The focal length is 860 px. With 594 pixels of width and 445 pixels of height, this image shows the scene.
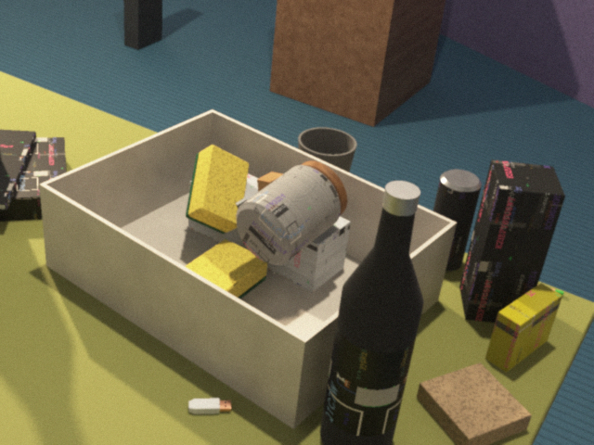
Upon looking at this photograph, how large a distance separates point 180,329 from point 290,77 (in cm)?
266.4

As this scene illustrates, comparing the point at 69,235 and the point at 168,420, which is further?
the point at 69,235

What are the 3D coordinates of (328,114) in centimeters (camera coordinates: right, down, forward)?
(12.6, -43.8, 348.1)

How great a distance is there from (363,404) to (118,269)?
13.26 inches

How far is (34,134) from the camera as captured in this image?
1269mm

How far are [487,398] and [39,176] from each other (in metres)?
0.67

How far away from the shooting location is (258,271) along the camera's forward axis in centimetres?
107.0

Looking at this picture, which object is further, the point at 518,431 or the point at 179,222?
the point at 179,222

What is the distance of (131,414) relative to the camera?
89.0 cm

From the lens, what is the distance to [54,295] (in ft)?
3.40

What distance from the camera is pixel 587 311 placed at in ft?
3.65

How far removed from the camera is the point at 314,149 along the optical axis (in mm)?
1232

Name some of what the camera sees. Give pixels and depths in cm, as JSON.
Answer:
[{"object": "sponge", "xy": [216, 189], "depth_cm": 108.9}, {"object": "can", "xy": [458, 209], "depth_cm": 109.3}]

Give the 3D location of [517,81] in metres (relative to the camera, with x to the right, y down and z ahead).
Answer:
(1.014, -0.651, 3.955)

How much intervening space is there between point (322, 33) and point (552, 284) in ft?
4.43

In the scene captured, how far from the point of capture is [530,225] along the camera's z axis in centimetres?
99.2

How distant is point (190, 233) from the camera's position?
1169mm

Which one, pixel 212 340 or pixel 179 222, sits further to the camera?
pixel 179 222
